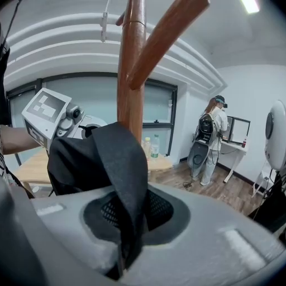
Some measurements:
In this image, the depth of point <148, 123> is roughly 1.6 m.
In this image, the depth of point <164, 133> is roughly 1.9 m.
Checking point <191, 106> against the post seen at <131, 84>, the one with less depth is the post seen at <131, 84>.
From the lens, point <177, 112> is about 1.8 m away.
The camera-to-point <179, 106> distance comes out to 1.7 m.
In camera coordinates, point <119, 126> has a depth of 0.1 m.
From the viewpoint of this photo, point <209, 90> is 1.8 m away.
